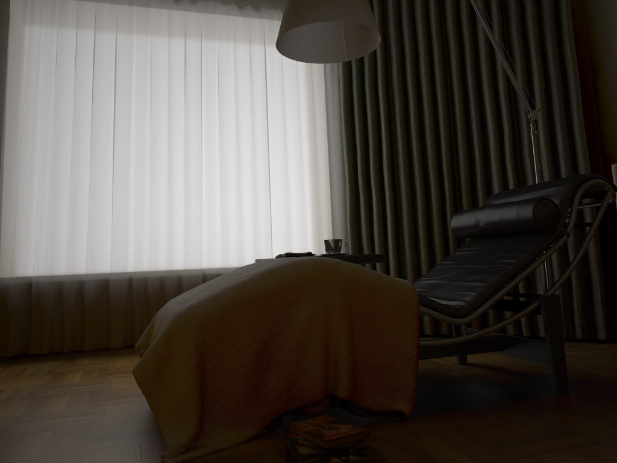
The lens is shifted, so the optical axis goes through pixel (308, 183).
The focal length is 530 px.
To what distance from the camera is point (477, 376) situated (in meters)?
2.19

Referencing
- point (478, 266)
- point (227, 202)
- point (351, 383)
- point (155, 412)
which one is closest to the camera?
point (155, 412)

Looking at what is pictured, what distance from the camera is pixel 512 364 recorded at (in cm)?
239

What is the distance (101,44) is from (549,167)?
2842 millimetres

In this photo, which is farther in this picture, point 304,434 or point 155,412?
point 155,412

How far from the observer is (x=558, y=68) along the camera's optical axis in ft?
10.2

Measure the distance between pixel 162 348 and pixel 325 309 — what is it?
49cm

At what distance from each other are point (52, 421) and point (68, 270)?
1454 mm

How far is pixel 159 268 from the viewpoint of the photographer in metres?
3.30

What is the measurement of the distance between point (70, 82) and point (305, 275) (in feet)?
7.87

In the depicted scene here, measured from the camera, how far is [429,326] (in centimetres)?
326

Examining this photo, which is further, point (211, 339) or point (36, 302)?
point (36, 302)

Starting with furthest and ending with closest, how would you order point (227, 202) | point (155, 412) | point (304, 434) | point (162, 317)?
point (227, 202) > point (162, 317) > point (155, 412) > point (304, 434)

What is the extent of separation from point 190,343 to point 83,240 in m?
1.98

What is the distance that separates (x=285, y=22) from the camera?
2167 mm

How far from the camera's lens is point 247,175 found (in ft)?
11.7

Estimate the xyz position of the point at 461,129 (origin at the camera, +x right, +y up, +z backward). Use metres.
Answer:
(0.96, 0.34, -3.36)

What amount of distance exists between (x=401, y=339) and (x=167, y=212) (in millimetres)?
2058

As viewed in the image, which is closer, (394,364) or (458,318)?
(394,364)

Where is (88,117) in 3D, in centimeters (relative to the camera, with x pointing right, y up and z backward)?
(-137, 41, -331)

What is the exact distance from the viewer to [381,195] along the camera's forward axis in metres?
3.53

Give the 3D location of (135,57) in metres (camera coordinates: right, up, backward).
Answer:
(-1.12, 0.82, -3.45)

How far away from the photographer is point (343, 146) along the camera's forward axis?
3.70 meters
